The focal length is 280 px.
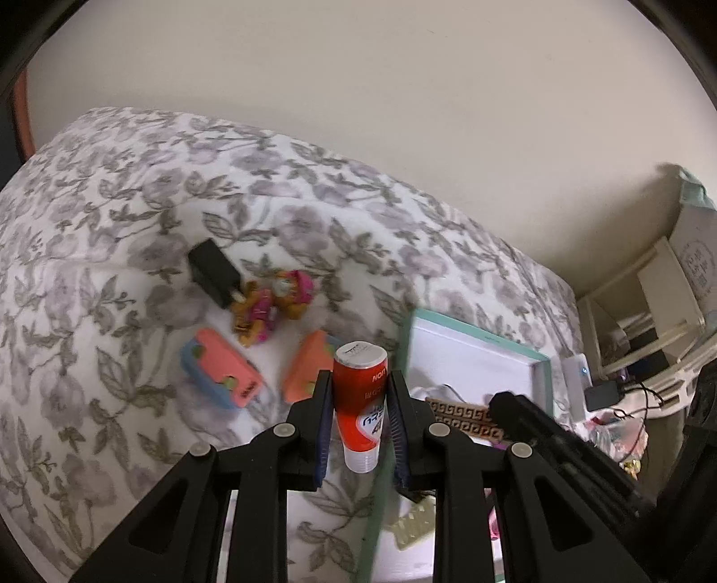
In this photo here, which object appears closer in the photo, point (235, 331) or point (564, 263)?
point (235, 331)

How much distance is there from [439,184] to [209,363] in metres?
0.420

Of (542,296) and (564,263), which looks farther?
(564,263)

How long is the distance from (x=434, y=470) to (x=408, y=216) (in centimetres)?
35.6

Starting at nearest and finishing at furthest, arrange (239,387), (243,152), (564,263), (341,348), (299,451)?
(299,451), (341,348), (239,387), (243,152), (564,263)

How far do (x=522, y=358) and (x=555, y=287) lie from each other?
0.813 feet

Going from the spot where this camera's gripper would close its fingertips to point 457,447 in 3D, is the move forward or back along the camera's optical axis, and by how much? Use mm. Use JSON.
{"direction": "back", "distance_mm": 61}

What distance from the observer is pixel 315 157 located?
36.9 centimetres

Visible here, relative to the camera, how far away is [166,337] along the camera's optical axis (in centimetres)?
20.1

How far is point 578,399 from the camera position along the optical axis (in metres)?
0.318

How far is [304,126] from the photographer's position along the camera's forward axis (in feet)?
1.228

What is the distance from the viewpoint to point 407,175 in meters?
0.413

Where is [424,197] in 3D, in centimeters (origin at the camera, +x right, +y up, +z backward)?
(10.7, 17.9, -40.9)

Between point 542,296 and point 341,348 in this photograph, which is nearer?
point 341,348

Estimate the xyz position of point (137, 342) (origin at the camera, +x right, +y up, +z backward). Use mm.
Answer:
(-196, -31, -187)

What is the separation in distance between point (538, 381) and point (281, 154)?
491 mm

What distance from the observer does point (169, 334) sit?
203mm

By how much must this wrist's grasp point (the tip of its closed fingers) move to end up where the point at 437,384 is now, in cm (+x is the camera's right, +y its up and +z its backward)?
(8.2, -4.2, -13.6)

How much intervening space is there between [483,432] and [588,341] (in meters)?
0.549

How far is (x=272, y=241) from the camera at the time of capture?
0.280 metres

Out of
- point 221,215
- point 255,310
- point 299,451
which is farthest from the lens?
point 221,215

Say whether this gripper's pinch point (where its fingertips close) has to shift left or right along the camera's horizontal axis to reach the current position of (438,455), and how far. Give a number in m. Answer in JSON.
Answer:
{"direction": "right", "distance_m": 0.024}

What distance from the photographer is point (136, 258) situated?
0.712ft

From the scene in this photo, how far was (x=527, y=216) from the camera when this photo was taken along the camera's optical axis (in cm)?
41.5

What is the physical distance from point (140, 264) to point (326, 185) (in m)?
0.254

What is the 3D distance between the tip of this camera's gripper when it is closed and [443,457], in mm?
67

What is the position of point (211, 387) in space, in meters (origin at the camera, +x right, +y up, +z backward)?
(-0.112, -0.060, -0.184)
